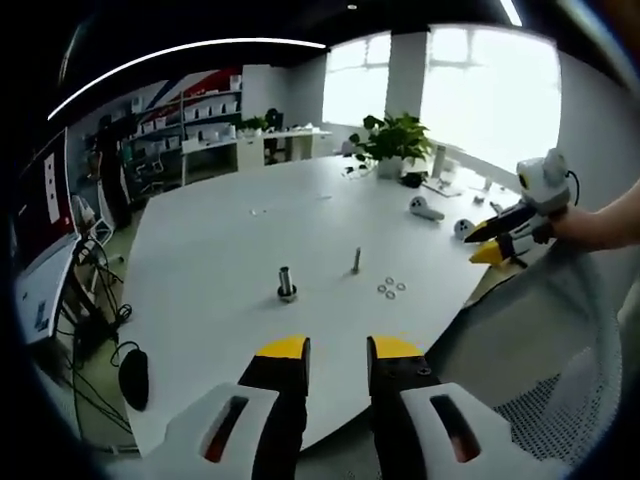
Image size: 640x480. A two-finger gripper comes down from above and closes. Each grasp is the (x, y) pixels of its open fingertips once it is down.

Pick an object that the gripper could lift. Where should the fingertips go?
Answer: [[268, 286], [302, 280]]

